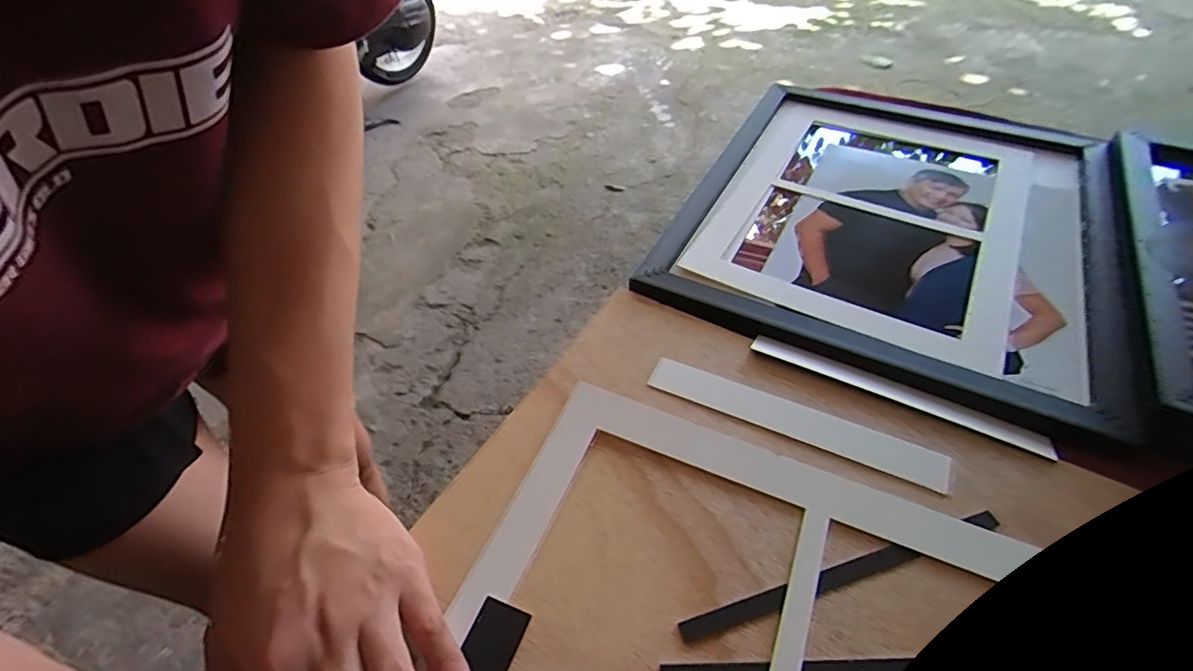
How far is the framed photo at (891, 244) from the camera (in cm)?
46.8
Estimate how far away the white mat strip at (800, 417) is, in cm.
33.4
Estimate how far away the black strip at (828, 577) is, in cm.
27.7
